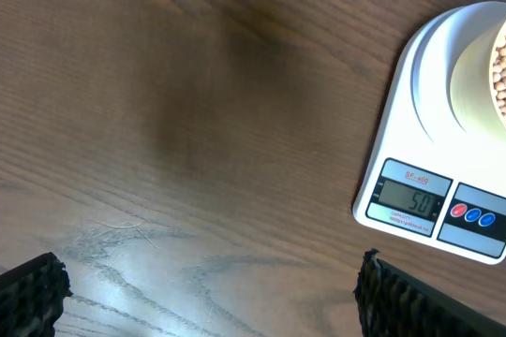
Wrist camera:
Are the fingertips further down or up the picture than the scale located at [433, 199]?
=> In the picture, the fingertips appear further down.
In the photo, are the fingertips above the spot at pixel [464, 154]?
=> No.
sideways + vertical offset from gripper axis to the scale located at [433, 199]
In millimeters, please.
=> Shift 194 millimeters to the right and 69 millimeters down.
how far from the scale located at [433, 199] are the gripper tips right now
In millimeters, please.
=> It measures 259 millimeters.
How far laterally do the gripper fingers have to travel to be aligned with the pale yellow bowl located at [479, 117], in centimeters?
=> About 20.3 centimeters to the right.
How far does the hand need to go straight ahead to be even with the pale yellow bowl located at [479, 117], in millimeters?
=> Roughly 154 millimeters.
